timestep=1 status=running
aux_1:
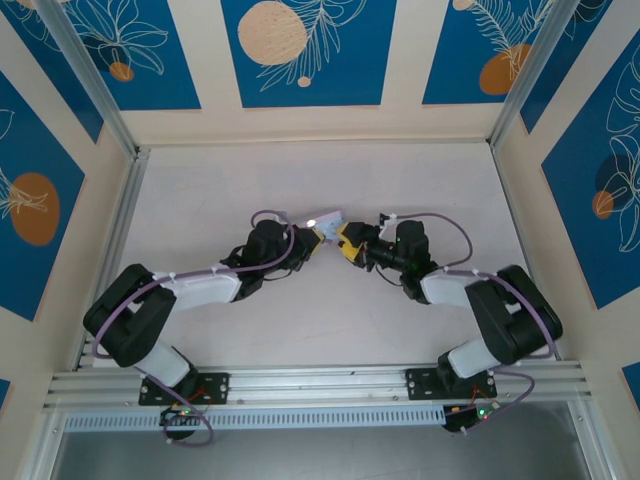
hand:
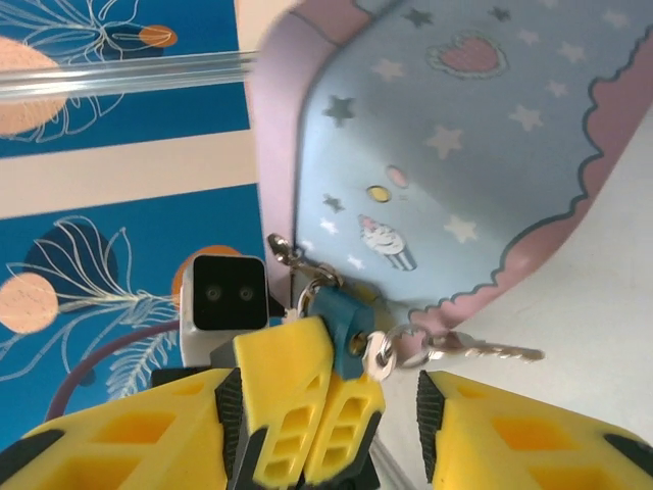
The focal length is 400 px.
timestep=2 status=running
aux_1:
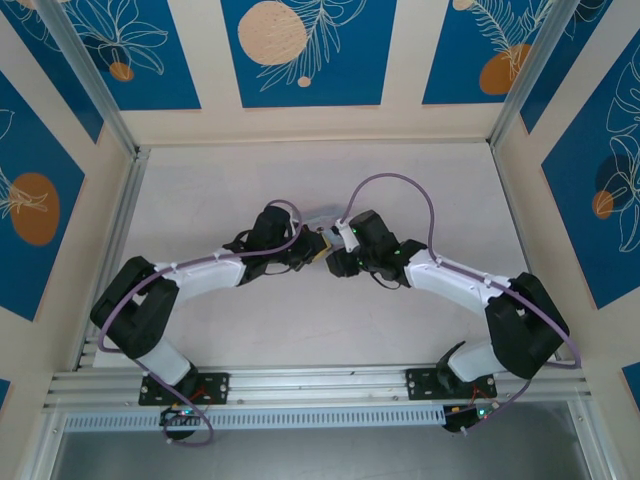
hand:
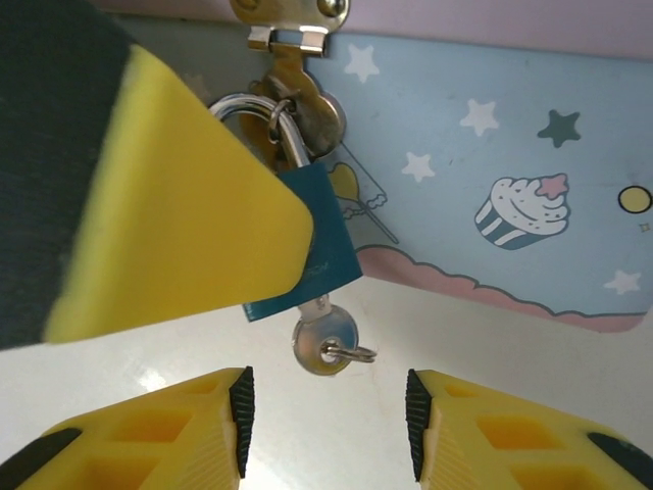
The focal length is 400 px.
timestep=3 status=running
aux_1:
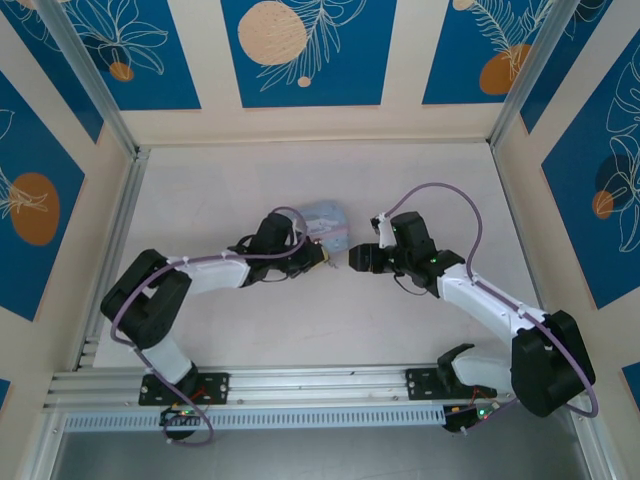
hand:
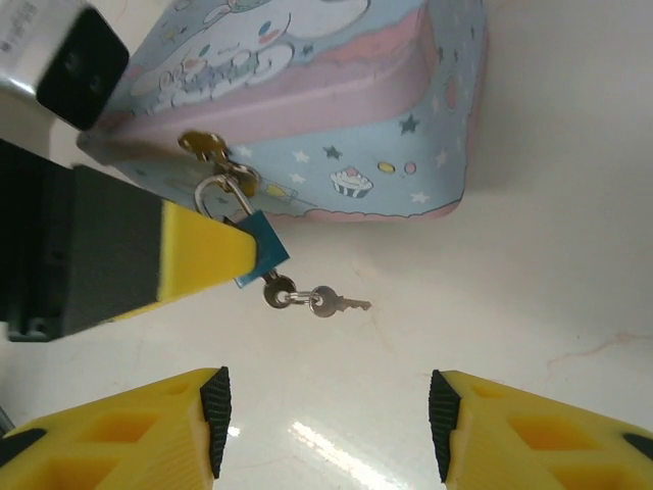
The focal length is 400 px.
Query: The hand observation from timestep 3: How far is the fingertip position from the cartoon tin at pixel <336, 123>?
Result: That's about 77 millimeters.
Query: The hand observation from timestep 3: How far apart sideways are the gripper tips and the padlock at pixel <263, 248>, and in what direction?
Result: Roughly 27 millimeters left.
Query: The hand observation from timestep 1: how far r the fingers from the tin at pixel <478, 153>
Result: I estimate 63 millimeters.
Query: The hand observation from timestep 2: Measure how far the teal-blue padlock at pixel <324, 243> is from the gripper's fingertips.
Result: Roughly 38 millimeters.
